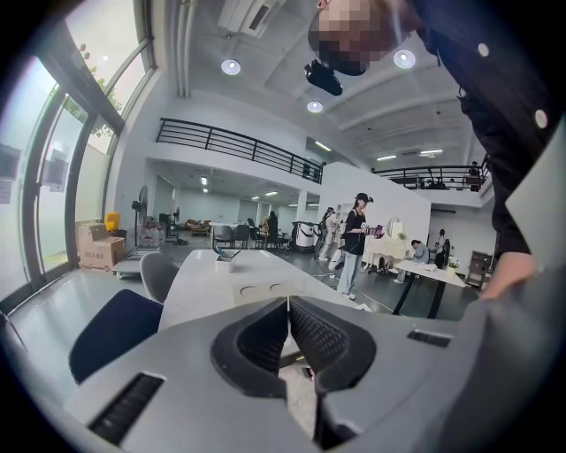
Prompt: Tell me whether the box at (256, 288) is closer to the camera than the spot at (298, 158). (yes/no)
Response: Yes.

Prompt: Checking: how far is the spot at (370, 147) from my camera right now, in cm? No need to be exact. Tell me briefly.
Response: The spot at (370, 147) sits about 590 cm away.

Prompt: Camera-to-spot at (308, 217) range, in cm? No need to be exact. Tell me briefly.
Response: That's 769 cm.

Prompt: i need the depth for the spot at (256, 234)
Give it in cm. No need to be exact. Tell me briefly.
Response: Looks like 370 cm.

